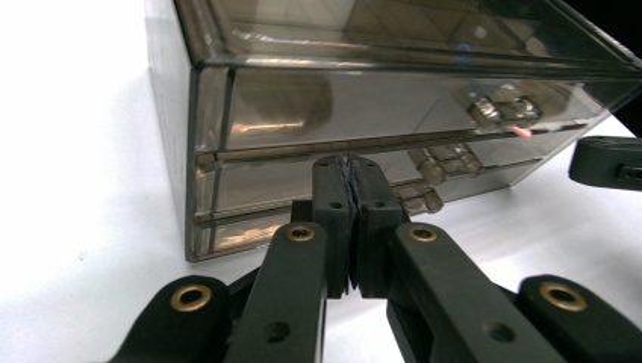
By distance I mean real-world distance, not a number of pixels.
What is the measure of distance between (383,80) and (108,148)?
0.14 m

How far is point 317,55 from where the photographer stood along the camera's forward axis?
3.11 inches

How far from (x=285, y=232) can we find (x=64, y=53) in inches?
7.88

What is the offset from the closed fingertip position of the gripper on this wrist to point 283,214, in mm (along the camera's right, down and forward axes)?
(-25, 6, 16)

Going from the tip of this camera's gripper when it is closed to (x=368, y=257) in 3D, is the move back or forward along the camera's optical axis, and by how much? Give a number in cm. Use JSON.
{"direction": "back", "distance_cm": 3.1}

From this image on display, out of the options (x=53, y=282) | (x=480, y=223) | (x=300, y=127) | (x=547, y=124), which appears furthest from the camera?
(x=480, y=223)

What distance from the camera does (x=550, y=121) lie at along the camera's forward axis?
16.8 centimetres

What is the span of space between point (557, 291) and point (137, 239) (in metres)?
0.15

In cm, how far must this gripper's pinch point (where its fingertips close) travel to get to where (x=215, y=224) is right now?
5.0

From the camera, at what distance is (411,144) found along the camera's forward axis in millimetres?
129

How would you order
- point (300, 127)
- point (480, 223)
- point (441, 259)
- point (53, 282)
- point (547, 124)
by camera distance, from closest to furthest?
point (441, 259) → point (300, 127) → point (53, 282) → point (547, 124) → point (480, 223)

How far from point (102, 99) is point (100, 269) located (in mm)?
99

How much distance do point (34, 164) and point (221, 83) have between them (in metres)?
0.13

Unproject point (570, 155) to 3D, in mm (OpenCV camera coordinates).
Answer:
(246, -25, 319)

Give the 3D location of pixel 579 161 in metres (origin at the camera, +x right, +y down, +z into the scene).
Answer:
(0.142, -0.011, 0.178)

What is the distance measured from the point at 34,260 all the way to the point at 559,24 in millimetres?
294

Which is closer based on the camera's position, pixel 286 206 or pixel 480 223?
pixel 286 206

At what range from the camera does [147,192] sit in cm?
15.5

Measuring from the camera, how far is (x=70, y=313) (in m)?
0.12

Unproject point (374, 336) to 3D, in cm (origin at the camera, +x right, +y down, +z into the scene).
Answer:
(2.5, 7.1, 14.8)

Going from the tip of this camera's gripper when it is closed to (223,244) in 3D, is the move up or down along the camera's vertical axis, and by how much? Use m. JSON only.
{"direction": "down", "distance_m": 0.020}

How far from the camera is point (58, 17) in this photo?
0.20 metres

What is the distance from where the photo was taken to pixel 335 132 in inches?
4.10

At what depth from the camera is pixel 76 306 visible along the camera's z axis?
0.12 meters

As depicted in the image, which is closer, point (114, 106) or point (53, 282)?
point (53, 282)

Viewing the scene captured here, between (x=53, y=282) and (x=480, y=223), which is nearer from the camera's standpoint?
(x=53, y=282)

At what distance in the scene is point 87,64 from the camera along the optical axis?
18.9 centimetres
